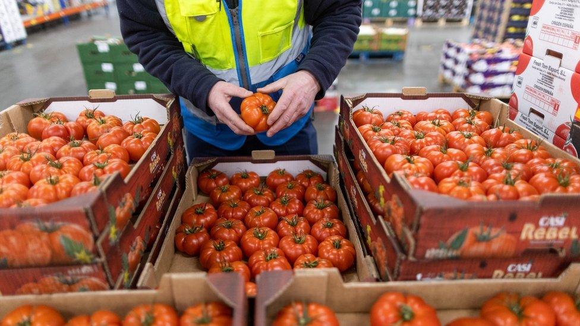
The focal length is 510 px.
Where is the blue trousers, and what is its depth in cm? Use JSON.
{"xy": [254, 143], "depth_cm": 117.1}
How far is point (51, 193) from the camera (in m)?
0.733
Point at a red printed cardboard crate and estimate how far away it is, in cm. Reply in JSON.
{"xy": [431, 268], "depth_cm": 71.3}
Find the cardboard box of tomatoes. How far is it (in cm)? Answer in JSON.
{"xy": [207, 211], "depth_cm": 100.2}
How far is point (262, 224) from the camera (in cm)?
97.8
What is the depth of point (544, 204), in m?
0.669
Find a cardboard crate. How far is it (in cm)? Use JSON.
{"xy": [262, 168], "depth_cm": 113.6}
